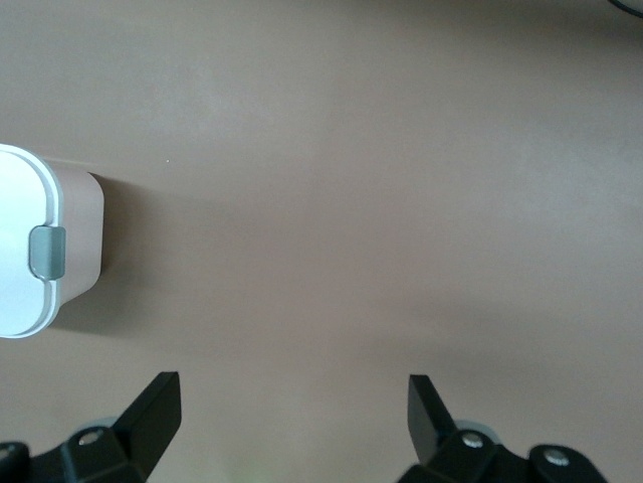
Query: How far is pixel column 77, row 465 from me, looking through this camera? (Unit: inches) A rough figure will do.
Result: About 4 in from the camera.
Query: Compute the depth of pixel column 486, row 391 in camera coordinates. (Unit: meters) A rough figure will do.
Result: Around 0.63 m.
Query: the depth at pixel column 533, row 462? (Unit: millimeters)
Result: The camera is 97 mm from pixel column 533, row 462.
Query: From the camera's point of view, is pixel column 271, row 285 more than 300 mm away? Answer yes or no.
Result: Yes
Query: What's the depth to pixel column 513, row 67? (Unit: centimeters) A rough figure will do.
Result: I'd estimate 55 cm.
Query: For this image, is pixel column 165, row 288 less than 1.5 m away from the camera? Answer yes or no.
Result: Yes
